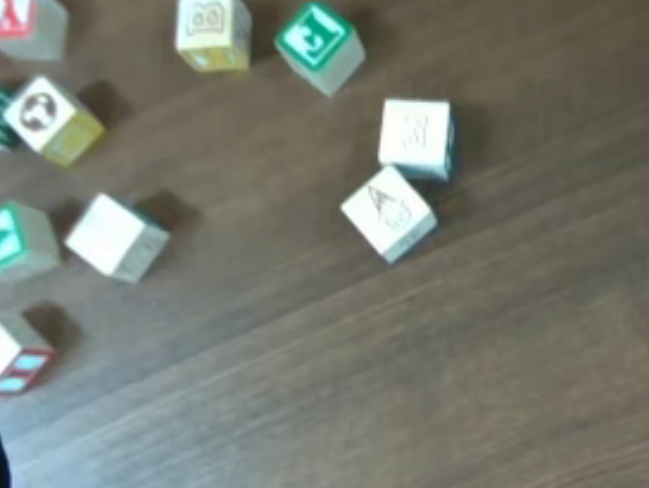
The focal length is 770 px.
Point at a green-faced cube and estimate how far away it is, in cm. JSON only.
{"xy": [322, 48], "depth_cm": 37.0}
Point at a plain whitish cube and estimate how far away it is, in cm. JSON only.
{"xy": [417, 144], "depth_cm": 35.1}
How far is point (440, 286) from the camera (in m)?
0.36
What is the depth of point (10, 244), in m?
0.38
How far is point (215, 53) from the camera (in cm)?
39.0
